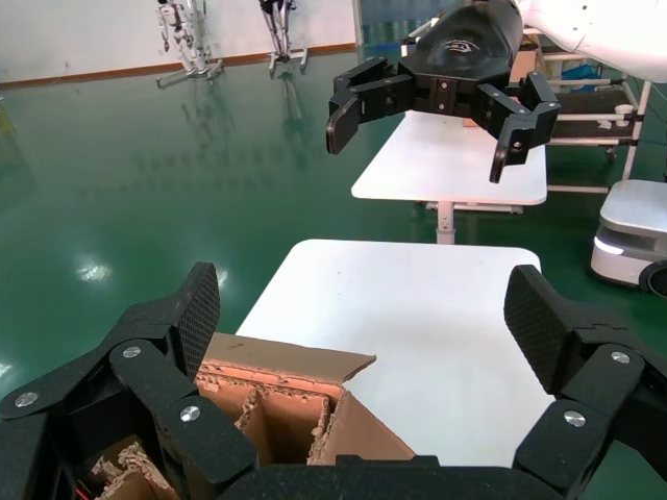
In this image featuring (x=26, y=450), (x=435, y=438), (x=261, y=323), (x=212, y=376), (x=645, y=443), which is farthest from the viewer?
(x=261, y=323)

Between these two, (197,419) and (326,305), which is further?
(326,305)

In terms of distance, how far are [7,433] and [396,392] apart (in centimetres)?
69.4

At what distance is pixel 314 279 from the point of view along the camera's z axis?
1004mm

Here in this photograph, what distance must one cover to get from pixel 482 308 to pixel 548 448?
2.732 feet

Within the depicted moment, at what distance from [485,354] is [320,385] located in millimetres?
452

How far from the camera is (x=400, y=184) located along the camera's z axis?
1.391 metres

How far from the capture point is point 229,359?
0.470 metres

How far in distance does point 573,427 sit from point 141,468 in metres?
0.396

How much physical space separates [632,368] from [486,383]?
67.2 cm

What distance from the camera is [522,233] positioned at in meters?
2.060

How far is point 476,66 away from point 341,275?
70.7cm

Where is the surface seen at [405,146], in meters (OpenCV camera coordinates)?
(0.266, -0.381, 1.667)

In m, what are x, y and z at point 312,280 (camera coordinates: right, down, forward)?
(-0.047, 0.068, 1.005)

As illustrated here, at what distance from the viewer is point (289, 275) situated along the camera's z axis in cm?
102.8

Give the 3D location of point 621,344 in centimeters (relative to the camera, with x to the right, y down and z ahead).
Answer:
(7.1, 2.3, 11.0)

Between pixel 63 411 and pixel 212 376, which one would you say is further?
pixel 212 376

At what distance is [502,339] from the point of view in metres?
0.797

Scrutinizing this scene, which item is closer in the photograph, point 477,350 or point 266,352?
point 266,352

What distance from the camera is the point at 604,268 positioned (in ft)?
5.406

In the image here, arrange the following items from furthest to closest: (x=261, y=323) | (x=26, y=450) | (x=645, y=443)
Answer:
(x=261, y=323), (x=645, y=443), (x=26, y=450)

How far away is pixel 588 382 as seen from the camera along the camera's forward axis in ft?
0.310

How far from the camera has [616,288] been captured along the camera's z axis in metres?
1.713
